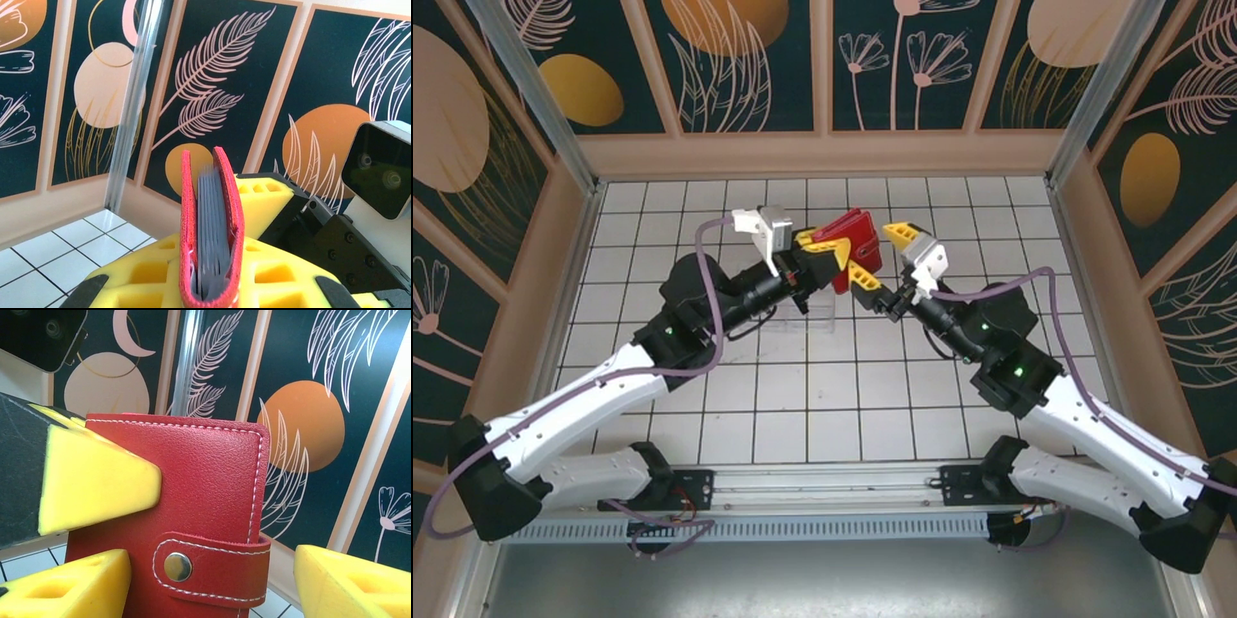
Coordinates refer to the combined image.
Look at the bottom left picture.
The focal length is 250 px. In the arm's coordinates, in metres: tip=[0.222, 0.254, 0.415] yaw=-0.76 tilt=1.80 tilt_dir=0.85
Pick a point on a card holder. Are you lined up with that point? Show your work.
Card holder: at (193, 496)
Where the gripper would land if lowered vertically: (210, 560)
Gap right in the picture ≈ -0.011 m
Gap up in the picture ≈ 0.002 m
Picture right, in the arm's axes = (cos(yaw), sin(yaw)) = (cos(-0.76), sin(-0.76)) = (0.725, -0.689)
Picture up, in the arm's axes = (-sin(yaw), cos(yaw)) = (0.689, 0.725)
Move = gap right × picture right + gap up × picture up = -0.011 × (0.725, -0.689) + 0.002 × (0.689, 0.725) = (-0.007, 0.009) m
New position = tip + move = (0.222, 0.254) + (-0.007, 0.009) = (0.215, 0.263) m
Length of the move = √((-0.007)² + 0.009²) = 0.011 m
Lined up (within 0.02 m)? 0.011 < 0.02, so yes
